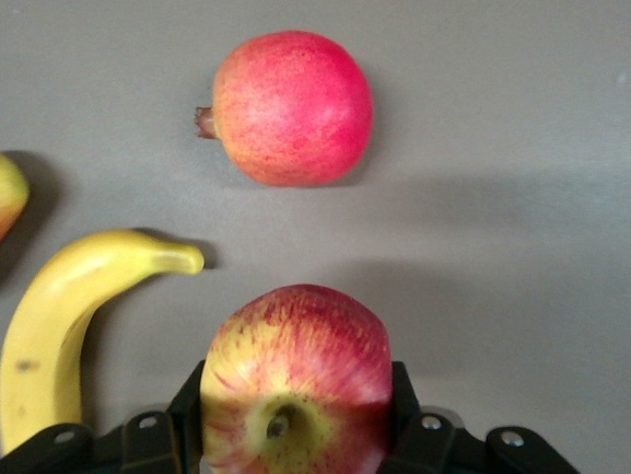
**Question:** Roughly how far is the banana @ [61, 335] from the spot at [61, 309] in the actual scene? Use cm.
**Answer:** 1.6 centimetres

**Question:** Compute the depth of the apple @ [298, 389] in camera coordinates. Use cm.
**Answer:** 12.2 centimetres

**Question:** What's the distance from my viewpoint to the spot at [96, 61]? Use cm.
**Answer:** 25.3 centimetres

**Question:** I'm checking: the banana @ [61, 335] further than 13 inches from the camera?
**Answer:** No

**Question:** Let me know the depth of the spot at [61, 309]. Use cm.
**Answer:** 23.4 centimetres

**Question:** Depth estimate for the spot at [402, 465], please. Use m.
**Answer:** 0.089 metres

